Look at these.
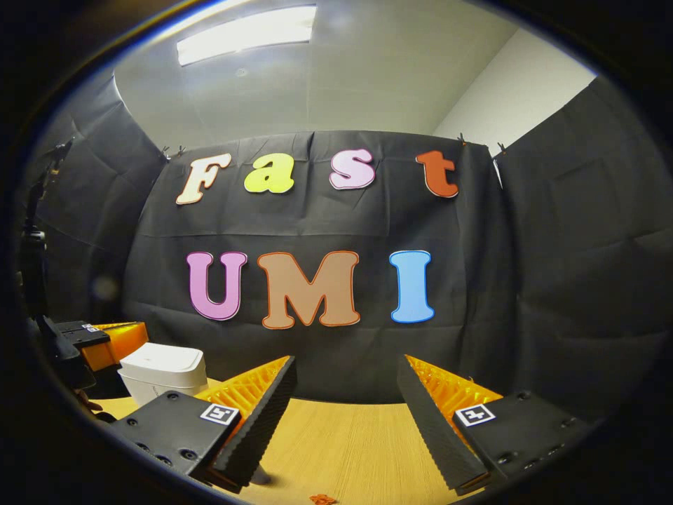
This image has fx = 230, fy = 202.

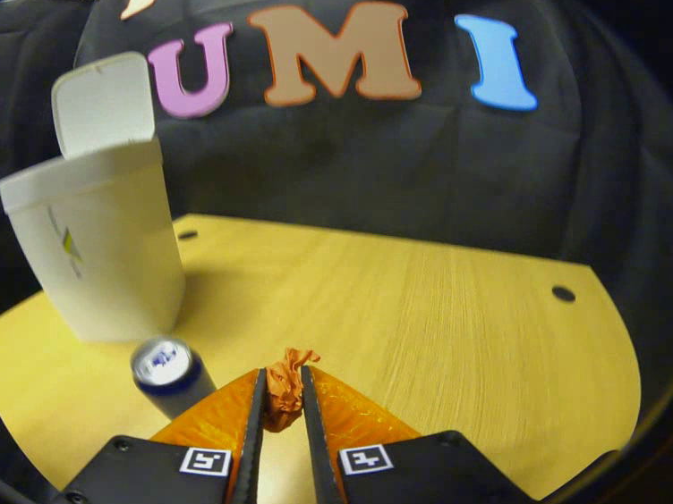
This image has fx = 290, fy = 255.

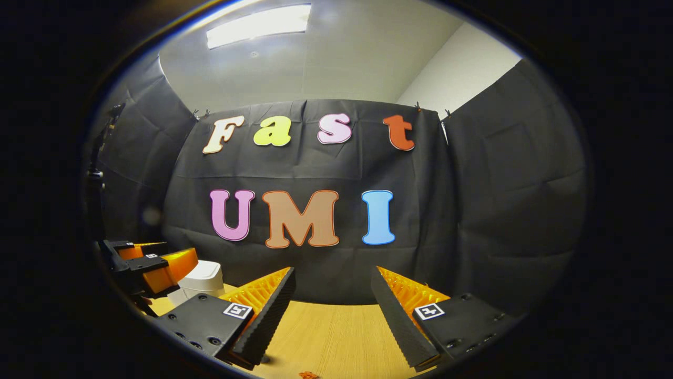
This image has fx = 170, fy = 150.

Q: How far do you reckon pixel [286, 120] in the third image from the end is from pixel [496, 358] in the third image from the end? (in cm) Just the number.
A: 254.1
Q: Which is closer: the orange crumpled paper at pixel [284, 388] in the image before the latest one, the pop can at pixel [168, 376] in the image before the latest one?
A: orange crumpled paper
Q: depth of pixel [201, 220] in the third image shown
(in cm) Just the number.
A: 76.8
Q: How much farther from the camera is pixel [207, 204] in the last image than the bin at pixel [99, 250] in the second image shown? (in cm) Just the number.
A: 54.7
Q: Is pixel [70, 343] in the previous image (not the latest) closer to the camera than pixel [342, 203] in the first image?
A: yep
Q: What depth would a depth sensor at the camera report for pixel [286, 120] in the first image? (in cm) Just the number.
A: 186.9
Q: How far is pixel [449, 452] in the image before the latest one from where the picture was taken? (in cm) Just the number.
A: 6.3
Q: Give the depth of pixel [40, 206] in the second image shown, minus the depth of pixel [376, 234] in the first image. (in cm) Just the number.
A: -64.3
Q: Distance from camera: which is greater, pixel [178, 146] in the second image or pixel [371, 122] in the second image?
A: pixel [178, 146] in the second image
